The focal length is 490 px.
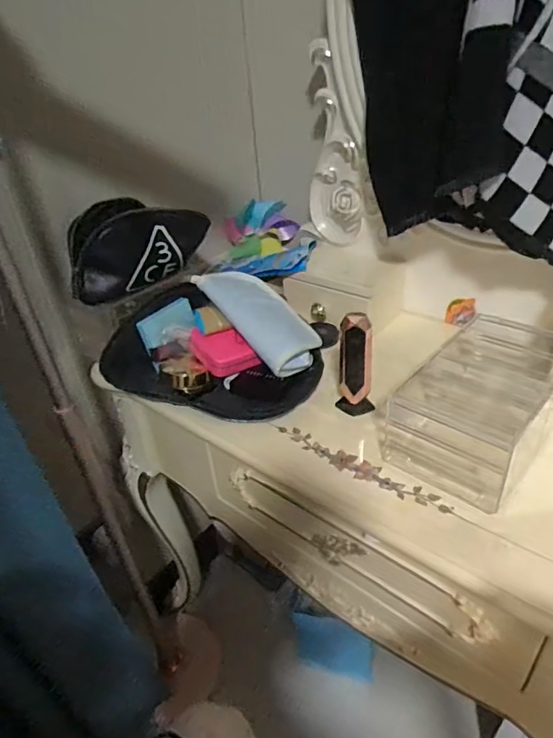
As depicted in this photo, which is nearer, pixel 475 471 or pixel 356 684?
pixel 475 471

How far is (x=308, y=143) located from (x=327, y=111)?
29.3cm

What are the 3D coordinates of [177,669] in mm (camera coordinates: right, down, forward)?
(-217, 656, 1062)

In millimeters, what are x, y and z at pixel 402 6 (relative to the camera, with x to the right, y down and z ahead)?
(158, -456, 613)

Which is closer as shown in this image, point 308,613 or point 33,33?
point 33,33

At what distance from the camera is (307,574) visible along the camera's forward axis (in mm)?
722

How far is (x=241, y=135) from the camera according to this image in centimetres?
96.8

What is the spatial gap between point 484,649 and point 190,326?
0.558 m

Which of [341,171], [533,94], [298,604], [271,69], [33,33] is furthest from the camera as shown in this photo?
[298,604]

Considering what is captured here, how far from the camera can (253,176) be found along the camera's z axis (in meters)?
1.007

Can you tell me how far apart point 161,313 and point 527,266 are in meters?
0.576

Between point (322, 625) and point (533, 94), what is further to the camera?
point (322, 625)

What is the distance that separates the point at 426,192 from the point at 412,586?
0.514 m

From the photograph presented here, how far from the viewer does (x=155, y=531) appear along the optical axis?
101.4 cm

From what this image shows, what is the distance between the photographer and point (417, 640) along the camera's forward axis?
0.611 m

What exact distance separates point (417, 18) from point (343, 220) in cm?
32.1

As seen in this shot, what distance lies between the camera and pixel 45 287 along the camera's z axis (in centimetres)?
70.5

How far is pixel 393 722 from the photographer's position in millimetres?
1000

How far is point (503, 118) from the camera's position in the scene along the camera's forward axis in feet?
1.834

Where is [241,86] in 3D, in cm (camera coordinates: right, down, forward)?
(-6.8, -54.0, 93.2)

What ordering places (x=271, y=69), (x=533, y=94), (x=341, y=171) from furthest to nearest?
(x=271, y=69) > (x=341, y=171) > (x=533, y=94)

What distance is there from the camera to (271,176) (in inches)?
40.86

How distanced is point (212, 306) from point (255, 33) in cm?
55.5
